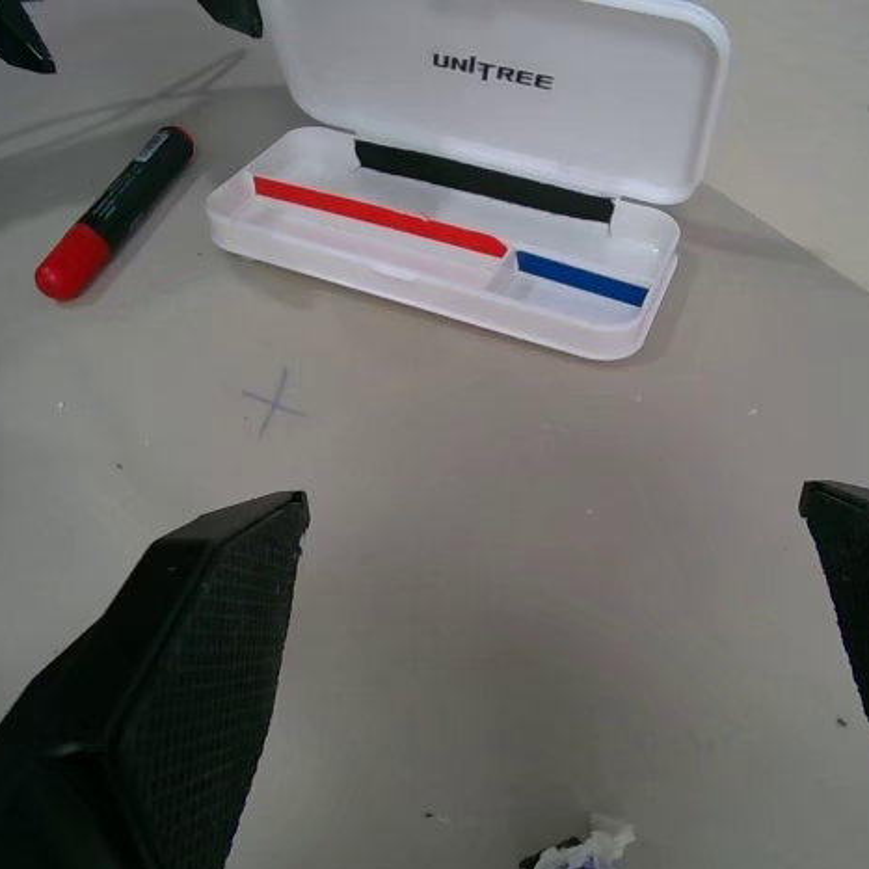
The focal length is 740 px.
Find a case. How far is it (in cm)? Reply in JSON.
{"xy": [492, 166], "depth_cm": 32.6}
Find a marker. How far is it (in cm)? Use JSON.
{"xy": [123, 205], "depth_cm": 31.5}
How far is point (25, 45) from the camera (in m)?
0.235
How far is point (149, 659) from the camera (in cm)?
6.1
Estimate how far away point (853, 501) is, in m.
0.090
